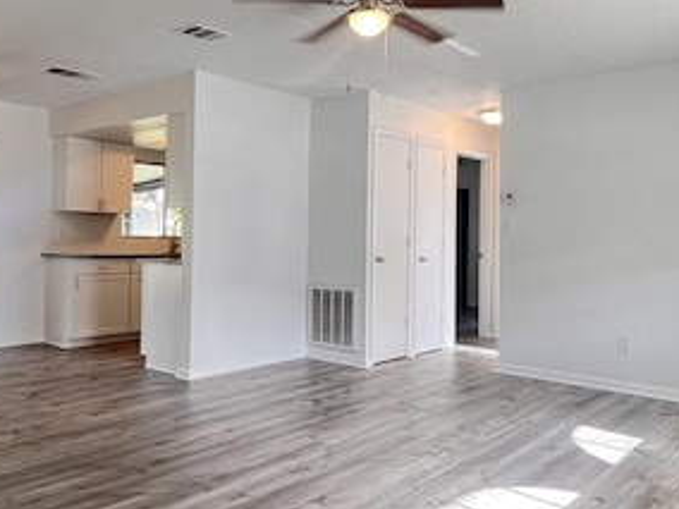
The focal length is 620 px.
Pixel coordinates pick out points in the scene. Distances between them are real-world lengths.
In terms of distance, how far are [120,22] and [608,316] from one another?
4.17 metres

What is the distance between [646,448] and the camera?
11.8ft

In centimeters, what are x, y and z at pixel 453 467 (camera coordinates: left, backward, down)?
(-60, -330, 110)

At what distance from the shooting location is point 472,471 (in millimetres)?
3230

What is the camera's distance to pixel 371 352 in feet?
19.1

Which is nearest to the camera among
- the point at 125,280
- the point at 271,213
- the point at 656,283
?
the point at 656,283

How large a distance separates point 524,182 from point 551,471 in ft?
9.28

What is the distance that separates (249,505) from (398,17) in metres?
2.51

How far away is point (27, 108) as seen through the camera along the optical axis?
6.71 metres

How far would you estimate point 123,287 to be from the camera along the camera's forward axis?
7320 millimetres

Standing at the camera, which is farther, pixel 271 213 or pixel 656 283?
pixel 271 213

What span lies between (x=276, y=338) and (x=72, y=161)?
3082 mm

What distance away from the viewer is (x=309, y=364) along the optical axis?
5.93 meters

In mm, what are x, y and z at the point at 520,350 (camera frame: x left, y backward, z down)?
(-1576, -5427, 817)

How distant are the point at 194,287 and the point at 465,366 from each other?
2.56m

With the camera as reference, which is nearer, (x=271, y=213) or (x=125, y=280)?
(x=271, y=213)

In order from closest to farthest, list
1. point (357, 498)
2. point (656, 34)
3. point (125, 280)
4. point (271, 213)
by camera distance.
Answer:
point (357, 498) → point (656, 34) → point (271, 213) → point (125, 280)

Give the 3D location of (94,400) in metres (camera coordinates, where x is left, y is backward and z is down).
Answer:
(1.77, -4.58, 1.04)

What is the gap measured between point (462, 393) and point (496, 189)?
327 cm

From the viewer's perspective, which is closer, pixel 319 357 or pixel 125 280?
pixel 319 357

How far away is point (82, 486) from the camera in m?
3.03

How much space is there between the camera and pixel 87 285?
693 cm

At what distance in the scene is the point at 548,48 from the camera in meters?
4.29
